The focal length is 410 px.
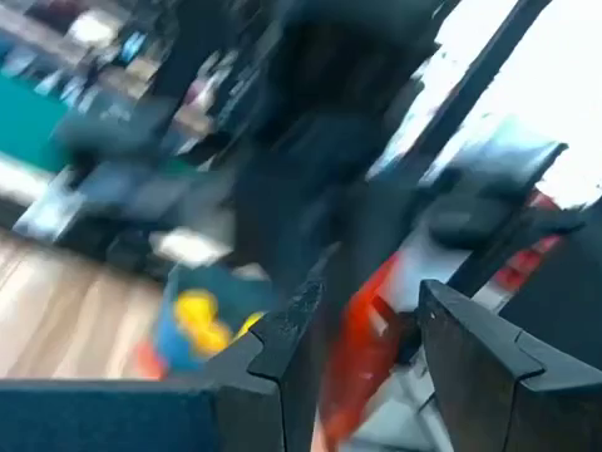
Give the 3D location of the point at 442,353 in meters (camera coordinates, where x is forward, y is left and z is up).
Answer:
(0.086, -0.031, -0.028)

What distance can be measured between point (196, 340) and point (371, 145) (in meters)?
0.414

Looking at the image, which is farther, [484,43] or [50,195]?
[50,195]

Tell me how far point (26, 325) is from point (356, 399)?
480mm

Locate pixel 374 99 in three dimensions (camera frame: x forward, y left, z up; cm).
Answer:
(15.7, -2.9, 4.9)

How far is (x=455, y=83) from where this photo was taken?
1.865 ft

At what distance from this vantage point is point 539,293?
1835mm

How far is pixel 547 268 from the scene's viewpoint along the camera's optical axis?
185.3 cm

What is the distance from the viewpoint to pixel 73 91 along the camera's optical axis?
146.2cm

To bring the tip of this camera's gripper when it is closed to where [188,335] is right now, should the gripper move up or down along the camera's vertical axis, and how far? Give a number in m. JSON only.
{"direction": "down", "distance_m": 0.110}

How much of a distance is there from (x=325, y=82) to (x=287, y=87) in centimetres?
1.4

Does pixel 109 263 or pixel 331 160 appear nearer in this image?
pixel 331 160

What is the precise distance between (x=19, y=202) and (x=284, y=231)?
0.606m

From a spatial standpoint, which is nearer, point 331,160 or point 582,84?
point 331,160

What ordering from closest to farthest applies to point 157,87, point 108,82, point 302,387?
point 302,387 < point 157,87 < point 108,82

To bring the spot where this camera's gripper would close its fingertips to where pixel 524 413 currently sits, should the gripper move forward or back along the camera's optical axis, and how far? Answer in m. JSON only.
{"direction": "back", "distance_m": 0.053}

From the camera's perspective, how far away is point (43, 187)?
681mm

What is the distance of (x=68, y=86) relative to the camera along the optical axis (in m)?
1.445

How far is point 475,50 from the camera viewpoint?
0.551 metres

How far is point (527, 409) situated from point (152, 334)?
56.0 cm

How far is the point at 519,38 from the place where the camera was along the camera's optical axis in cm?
54.5

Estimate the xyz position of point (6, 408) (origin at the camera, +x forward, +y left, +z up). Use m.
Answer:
(0.037, 0.025, -0.016)

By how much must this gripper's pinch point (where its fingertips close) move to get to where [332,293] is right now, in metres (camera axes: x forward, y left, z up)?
(0.029, 0.010, -0.003)

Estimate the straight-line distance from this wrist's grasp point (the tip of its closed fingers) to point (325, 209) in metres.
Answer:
0.052

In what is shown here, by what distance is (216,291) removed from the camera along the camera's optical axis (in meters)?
0.620

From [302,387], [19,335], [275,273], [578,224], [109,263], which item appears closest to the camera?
[302,387]

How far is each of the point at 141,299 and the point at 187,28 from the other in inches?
14.34
